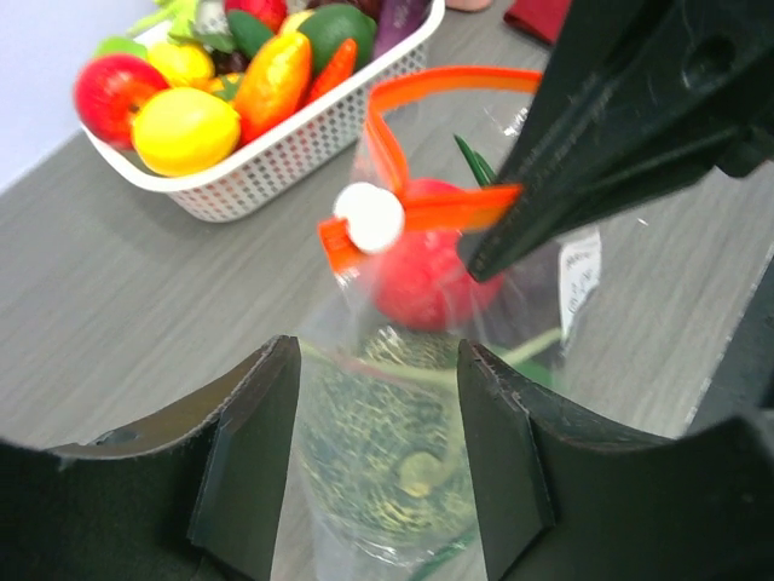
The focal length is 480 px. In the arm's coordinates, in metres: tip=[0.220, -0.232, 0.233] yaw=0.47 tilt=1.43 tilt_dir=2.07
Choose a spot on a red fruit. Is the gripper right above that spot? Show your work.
Red fruit: at (116, 84)
Spot straight below the gripper: (427, 478)
Offset right in the image ~ -0.229 m
Offset up in the image ~ 0.284 m
Image right, in the arm's axes = (cos(yaw), sin(yaw)) = (cos(0.47), sin(0.47)) = (0.892, 0.453)
Image up, in the arm's axes = (-sin(yaw), cos(yaw)) = (-0.453, 0.892)
Move = offset right * image right + offset up * image up = -0.229 * (0.892, 0.453) + 0.284 * (-0.453, 0.892) = (-0.333, 0.150) m
Goal = tip + move = (0.220, -0.232) + (-0.333, 0.150) = (-0.113, -0.082) m
Length of the move = sqrt((-0.333)**2 + 0.150**2) = 0.365 m
Lined up (within 0.02 m)? 0.365 >= 0.02, so no
